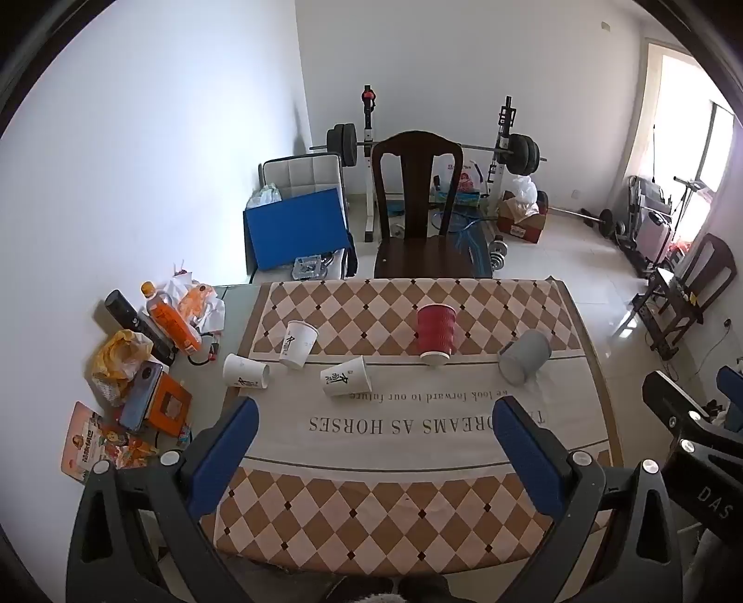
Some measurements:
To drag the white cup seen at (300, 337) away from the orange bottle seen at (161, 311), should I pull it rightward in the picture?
yes
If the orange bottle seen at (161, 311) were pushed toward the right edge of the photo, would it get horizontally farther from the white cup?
no
